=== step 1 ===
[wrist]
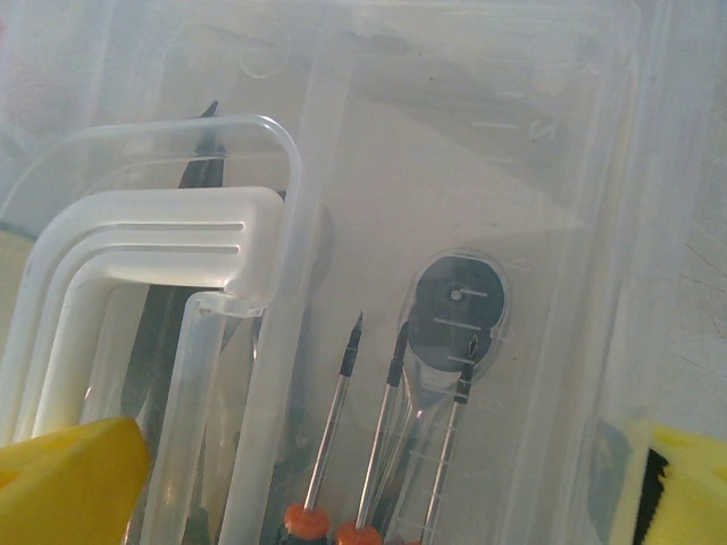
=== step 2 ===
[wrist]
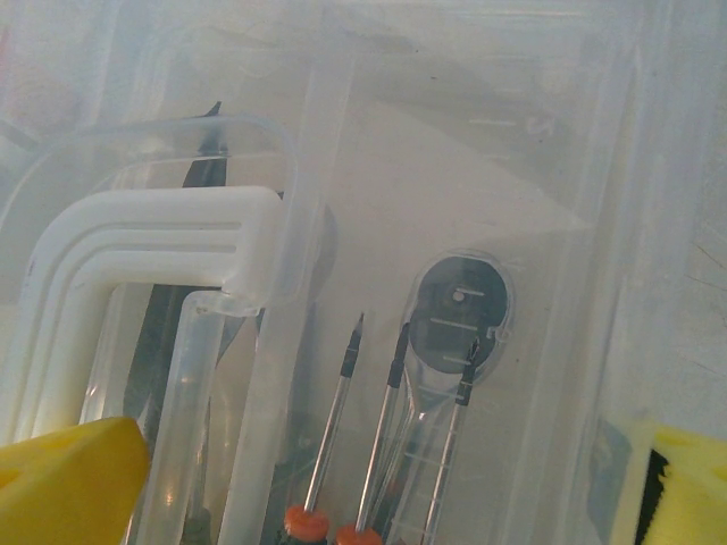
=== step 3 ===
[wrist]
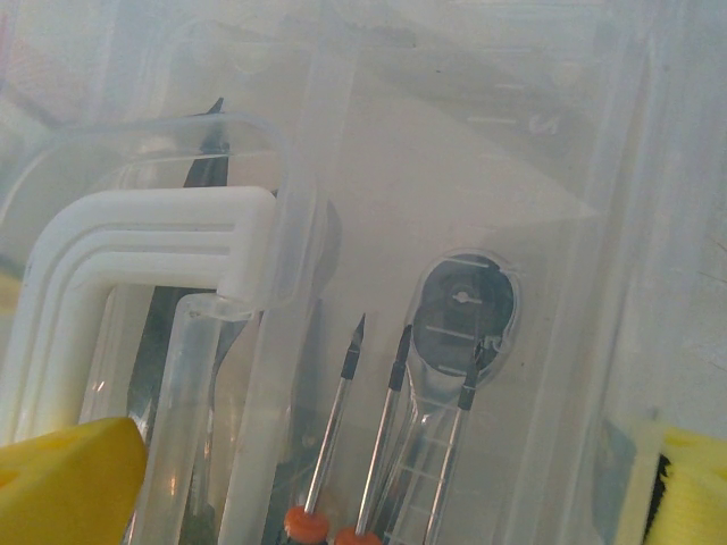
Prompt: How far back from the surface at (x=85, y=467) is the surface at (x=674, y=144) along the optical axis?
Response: Looks like 9.1 cm.

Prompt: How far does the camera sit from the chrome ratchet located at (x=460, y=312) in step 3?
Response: Close to 17.7 cm.

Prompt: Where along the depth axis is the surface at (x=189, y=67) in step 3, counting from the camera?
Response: Close to 23.0 cm.

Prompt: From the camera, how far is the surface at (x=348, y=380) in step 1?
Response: Depth: 19.3 cm.

